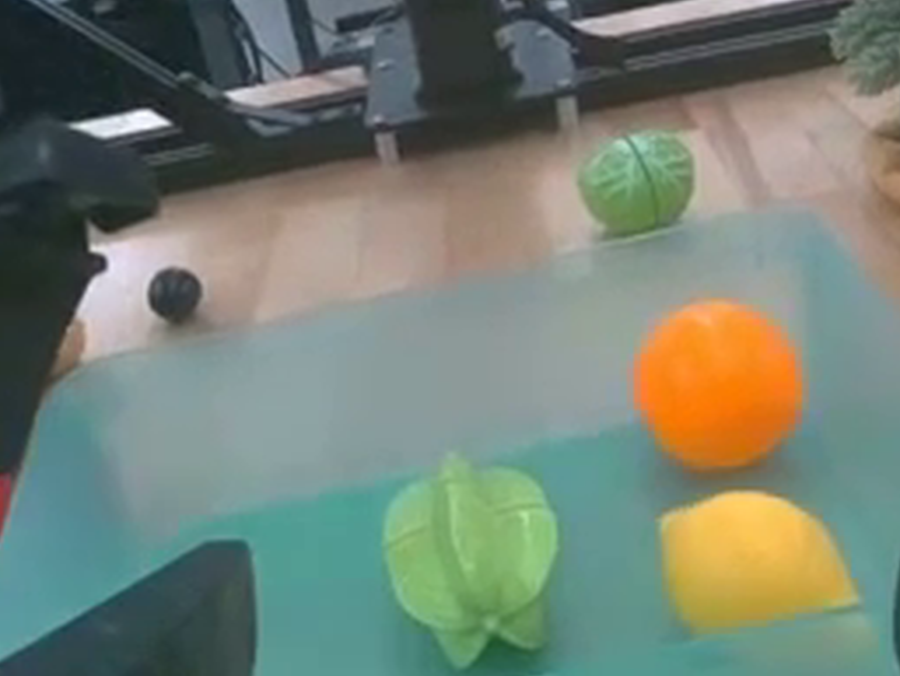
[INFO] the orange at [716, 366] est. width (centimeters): 5.1
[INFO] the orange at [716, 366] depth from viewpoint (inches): 13.8
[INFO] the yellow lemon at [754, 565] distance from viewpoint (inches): 11.4
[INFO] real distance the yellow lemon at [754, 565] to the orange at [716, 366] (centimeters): 8.0
